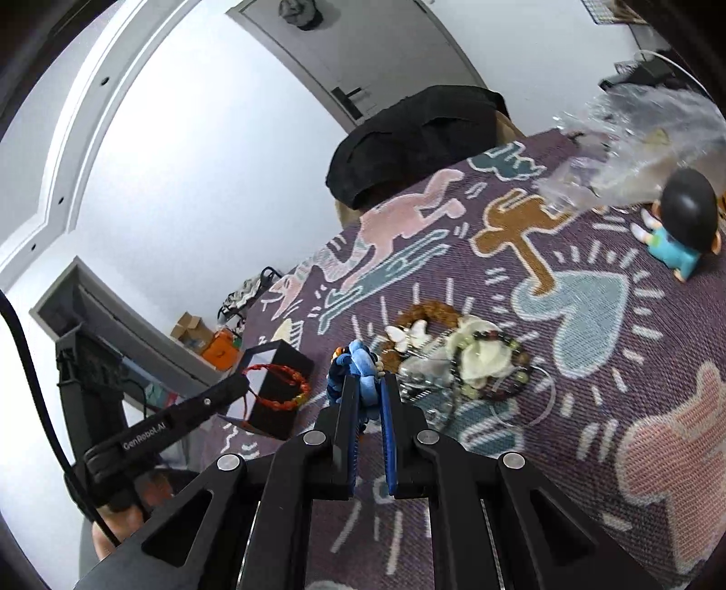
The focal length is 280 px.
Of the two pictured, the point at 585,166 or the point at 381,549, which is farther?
the point at 585,166

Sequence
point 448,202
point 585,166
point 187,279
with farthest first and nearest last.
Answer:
point 187,279 > point 448,202 > point 585,166

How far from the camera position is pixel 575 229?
0.222 meters

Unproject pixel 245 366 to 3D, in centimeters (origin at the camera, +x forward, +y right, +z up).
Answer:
(38.3, -18.1, -7.9)

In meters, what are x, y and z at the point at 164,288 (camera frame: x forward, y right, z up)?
(2.013, -1.818, 0.215)

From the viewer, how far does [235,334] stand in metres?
2.127

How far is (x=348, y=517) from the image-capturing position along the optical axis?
7.50 inches

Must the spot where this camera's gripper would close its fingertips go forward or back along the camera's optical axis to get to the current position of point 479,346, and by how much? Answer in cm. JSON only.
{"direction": "forward", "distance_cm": 8.5}

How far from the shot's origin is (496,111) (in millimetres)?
458

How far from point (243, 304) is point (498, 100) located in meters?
1.925

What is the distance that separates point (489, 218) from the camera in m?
0.321

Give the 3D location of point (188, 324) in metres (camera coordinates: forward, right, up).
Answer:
(2.219, -1.669, -0.113)

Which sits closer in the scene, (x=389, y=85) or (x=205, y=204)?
(x=389, y=85)

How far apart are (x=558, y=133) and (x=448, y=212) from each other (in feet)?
0.841

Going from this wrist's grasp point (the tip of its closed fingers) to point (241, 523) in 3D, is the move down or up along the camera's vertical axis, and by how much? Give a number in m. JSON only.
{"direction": "down", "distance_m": 0.019}

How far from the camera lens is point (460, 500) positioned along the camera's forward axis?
0.053 meters

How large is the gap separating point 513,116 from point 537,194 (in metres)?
1.384

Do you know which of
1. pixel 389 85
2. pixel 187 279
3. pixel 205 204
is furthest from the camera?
pixel 187 279

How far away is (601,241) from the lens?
0.630ft

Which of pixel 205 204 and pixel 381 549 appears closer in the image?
pixel 381 549

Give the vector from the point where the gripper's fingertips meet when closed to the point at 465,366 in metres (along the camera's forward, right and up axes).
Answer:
(0.081, 0.077, -0.006)

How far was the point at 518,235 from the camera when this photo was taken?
0.271 metres

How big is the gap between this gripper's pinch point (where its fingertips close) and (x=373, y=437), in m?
0.130

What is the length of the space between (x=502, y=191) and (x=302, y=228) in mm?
1618

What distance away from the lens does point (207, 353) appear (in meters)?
2.403

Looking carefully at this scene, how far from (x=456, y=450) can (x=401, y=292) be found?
11.02 inches

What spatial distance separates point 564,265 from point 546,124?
1.231 metres
